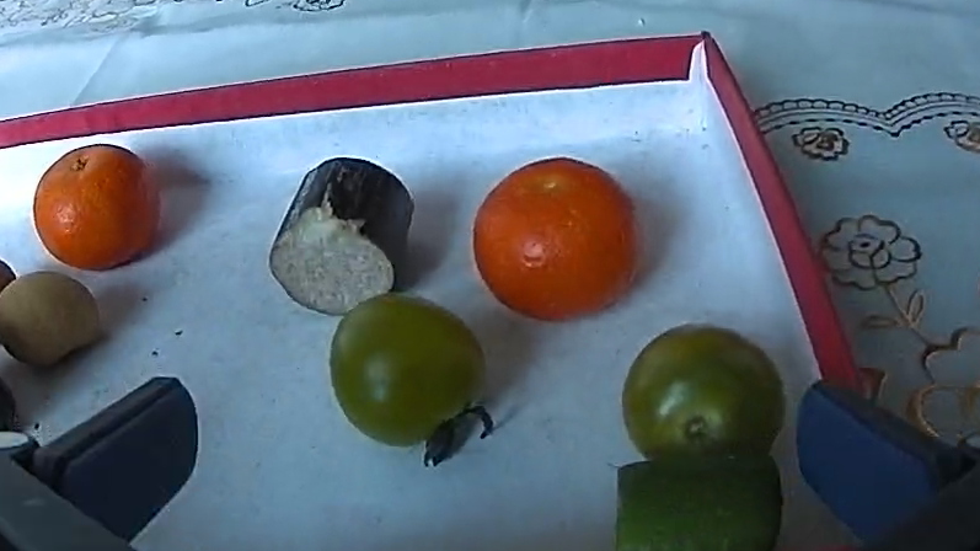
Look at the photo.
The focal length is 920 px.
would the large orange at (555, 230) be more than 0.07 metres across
No

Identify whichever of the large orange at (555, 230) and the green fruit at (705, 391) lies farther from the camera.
large orange

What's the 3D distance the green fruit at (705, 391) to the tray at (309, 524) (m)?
0.091

